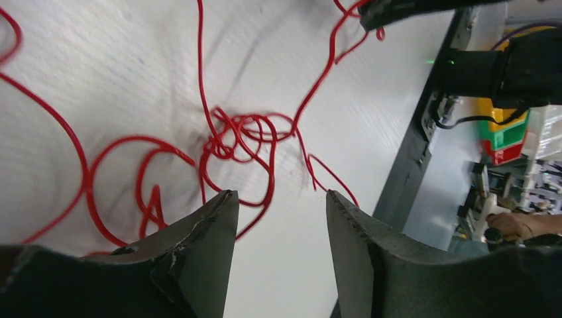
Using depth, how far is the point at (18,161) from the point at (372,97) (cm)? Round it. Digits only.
26

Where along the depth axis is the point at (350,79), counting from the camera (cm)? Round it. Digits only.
25

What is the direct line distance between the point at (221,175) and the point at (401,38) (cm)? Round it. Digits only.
24

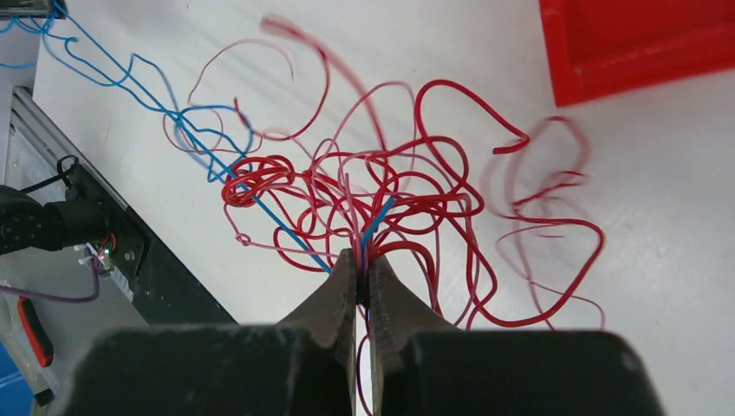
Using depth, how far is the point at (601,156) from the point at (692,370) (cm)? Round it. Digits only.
15

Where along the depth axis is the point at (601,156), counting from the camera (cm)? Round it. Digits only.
24

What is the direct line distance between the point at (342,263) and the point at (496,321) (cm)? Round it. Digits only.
21

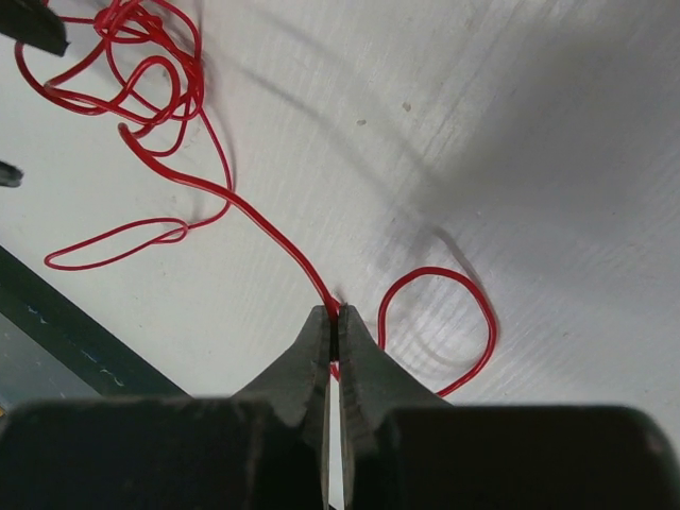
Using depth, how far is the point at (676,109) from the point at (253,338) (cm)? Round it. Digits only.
21

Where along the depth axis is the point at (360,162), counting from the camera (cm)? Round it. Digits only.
16

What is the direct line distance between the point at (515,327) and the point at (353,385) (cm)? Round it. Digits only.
11

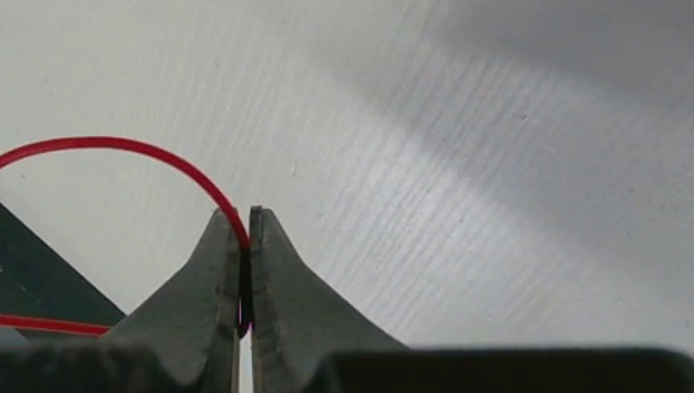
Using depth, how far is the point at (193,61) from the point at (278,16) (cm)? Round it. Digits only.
4

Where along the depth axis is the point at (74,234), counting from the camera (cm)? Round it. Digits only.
34

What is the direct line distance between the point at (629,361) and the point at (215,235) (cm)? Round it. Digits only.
9

